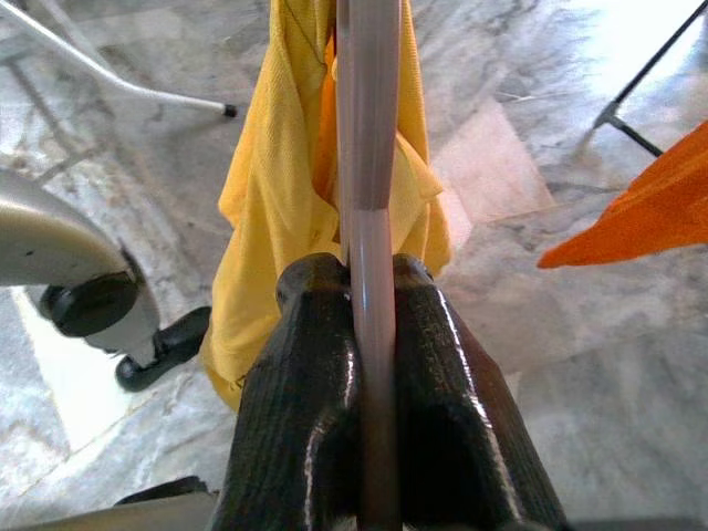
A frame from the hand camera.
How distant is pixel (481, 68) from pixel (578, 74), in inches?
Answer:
10.0 in
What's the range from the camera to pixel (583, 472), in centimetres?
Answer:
75.0 cm
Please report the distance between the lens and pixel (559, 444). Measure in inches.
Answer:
30.2 in
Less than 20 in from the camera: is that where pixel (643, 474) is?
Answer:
No
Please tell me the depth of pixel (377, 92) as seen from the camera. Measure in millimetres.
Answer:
66 mm
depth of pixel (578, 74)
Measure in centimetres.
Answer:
113.2 cm
